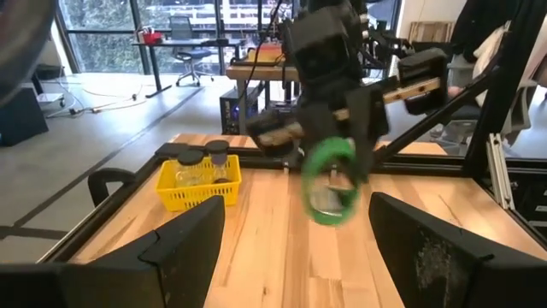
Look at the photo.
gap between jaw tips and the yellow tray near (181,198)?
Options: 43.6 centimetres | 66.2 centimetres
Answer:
43.6 centimetres
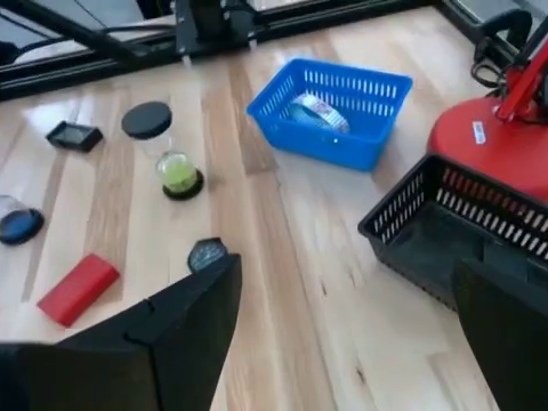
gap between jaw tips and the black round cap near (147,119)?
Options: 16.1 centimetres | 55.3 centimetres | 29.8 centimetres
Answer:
29.8 centimetres
